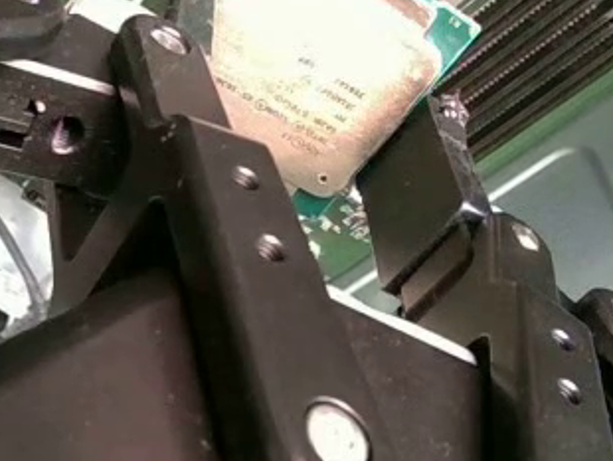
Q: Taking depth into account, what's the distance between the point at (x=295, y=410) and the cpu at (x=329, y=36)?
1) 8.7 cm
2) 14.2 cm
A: 1) 8.7 cm
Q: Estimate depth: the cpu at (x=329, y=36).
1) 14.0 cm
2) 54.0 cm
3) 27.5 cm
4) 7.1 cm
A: 1) 14.0 cm
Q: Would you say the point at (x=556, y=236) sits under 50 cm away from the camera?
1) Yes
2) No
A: 1) Yes
